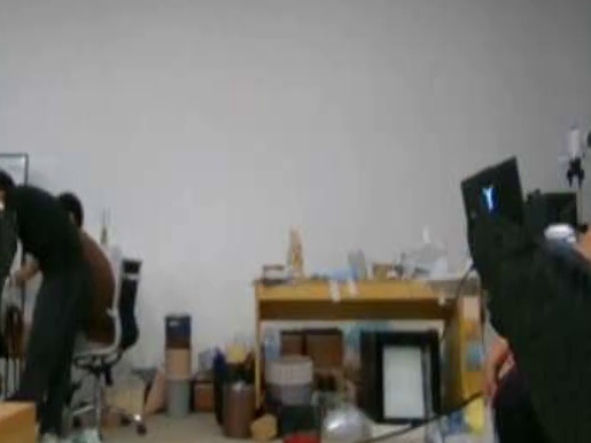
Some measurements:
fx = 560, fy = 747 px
Point x=102, y=67 is how far from the camera? (Unit: metres)
=> 4.70m.
is point x=275, y=395 more distant from the lens than point x=324, y=370
=> No.
Less than 10m between the lens and point x=168, y=231?
=> Yes.
Point x=105, y=429 is how far from the camera? (Unit: metres)
=> 3.58m.
Between point x=324, y=370 and point x=275, y=395, how far is it? (Unit: metres)
=> 0.66m.
Could you tell me how far apart point x=341, y=436 and point x=105, y=429 really are? (Unit: metres)
=> 1.54m.
Tell me the distance between point x=443, y=200 and point x=168, y=231. (Unit: metres)
=> 2.24m.
Tell me how much more distant point x=443, y=200 is than point x=341, y=436. (Unit: metres)
=> 1.31m.
